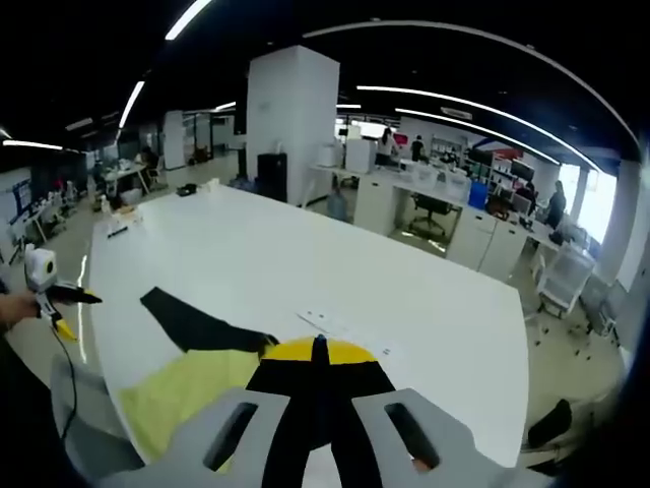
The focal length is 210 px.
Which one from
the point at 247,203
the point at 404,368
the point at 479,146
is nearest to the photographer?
the point at 404,368

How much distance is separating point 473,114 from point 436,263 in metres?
6.067

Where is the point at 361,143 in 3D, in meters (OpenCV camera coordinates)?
(0.455, -1.142, 2.230)

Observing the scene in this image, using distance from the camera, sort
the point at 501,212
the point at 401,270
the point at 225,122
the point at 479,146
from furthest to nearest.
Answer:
the point at 225,122, the point at 479,146, the point at 501,212, the point at 401,270

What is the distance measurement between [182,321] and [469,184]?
8.239 feet

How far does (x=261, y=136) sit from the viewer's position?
114.26 inches

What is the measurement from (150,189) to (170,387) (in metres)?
5.828

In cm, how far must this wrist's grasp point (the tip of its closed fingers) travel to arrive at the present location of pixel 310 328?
42.7

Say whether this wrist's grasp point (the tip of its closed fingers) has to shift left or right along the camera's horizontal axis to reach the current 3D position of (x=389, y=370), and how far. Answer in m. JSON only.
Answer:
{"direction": "right", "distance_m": 0.146}

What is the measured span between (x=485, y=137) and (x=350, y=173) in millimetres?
5895

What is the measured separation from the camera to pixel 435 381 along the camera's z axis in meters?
0.375

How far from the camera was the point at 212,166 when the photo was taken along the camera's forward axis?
567.0 cm

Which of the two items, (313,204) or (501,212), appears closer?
(501,212)

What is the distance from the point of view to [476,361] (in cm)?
40.1

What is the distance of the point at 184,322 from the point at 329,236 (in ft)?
2.249

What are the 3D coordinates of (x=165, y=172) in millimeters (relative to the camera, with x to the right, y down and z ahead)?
(-4589, -2126, 4865)

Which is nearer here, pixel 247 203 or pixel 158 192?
pixel 247 203

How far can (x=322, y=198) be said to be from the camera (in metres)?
3.657

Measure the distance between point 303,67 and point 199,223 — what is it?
102.42 inches

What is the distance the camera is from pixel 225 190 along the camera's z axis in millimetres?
1541

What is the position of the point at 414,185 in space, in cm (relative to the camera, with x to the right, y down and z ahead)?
(101.1, -63.5, 210.4)

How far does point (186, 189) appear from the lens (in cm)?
145.9

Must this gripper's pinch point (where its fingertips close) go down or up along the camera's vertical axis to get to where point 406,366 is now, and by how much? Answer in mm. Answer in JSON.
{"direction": "down", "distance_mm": 234}

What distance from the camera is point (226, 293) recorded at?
60.3 cm

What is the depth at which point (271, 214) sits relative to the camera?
3.807 ft

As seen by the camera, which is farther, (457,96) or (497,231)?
(457,96)

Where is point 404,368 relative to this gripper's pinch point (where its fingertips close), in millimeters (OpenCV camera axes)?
(186, 236, 290)
